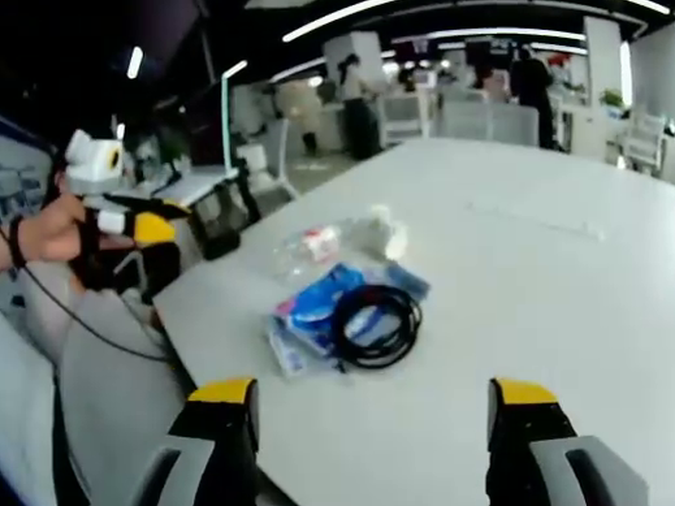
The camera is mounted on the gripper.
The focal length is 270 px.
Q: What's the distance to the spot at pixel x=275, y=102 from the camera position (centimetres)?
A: Close to 438.1 centimetres.
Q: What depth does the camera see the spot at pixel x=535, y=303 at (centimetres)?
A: Close to 28.2 centimetres.
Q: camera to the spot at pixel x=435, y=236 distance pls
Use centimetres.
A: Looks like 46.1 centimetres.
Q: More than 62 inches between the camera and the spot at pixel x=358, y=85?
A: yes
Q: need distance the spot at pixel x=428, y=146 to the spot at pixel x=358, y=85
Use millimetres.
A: roughly 2744 millimetres
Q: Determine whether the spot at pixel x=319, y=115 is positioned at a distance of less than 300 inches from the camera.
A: yes
